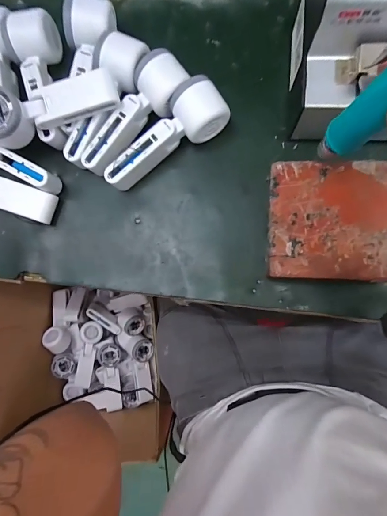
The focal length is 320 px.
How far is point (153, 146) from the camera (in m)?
0.369
